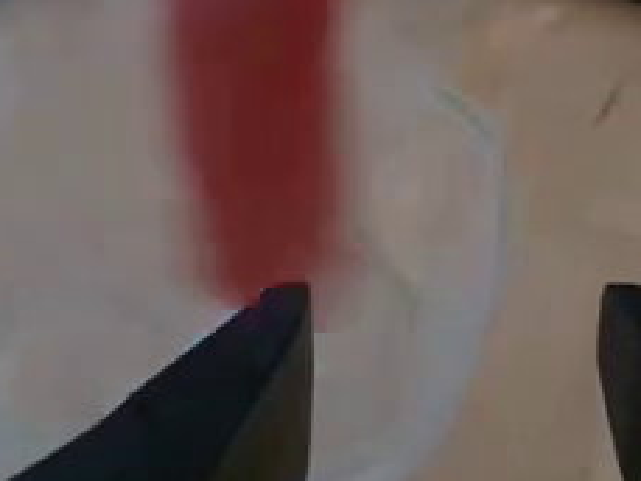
**Quick one: depth of point (x=446, y=264) in cm? Format: JSON**
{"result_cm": 31.6}

**Of point (x=578, y=406) and point (x=634, y=110), which lies nearer to the camera? Format: JSON**
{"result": "point (x=578, y=406)"}

**What depth does the camera see point (x=76, y=211) at in cm? Format: JSON**
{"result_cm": 32.9}

**Would point (x=569, y=57) be more than 20 cm from the camera in this shot? Format: JSON**
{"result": true}

**Estimate the distance from the camera to point (x=26, y=426). Use cm. Format: JSON**
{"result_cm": 26.0}

**Tell me how far into the scene point (x=74, y=144) sits, measured from the camera. Use cm. Format: JSON**
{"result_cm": 35.8}

